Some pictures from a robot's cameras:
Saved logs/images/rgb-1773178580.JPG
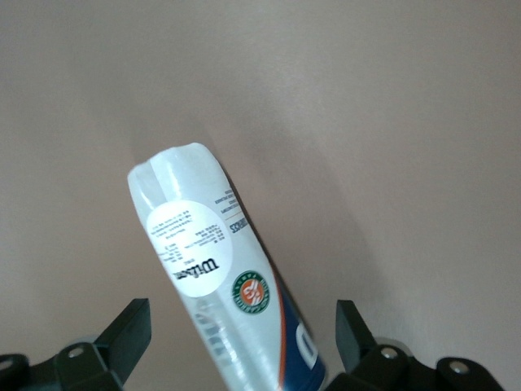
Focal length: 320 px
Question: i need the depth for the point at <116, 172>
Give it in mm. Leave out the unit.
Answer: 296

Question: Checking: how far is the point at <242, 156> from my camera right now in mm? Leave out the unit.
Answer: 279

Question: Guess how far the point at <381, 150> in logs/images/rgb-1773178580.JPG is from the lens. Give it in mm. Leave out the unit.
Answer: 262

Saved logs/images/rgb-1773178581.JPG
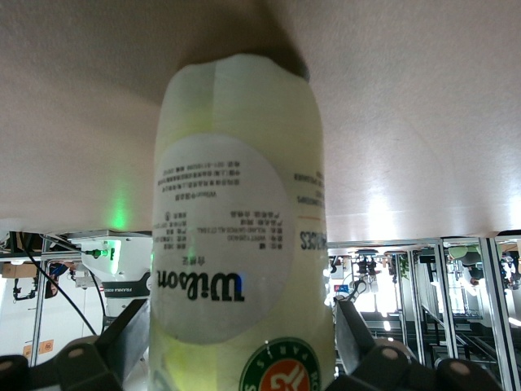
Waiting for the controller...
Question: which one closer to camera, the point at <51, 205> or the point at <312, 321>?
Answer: point at <312, 321>

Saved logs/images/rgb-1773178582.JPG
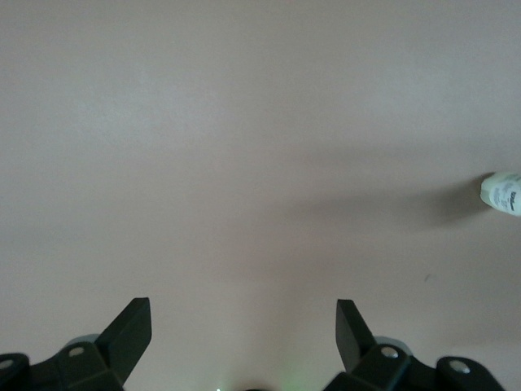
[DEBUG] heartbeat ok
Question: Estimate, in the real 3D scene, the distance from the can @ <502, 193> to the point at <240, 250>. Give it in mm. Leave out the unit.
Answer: 495

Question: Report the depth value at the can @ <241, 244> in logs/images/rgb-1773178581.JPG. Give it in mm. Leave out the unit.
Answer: 104

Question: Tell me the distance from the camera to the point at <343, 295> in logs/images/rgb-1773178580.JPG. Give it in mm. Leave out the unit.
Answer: 277

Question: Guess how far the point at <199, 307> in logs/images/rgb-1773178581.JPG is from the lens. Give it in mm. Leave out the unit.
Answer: 102

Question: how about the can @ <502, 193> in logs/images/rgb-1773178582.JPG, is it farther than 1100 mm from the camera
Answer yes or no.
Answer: No.

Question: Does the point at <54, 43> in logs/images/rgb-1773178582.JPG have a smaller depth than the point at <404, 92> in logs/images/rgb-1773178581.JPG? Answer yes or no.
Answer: No.

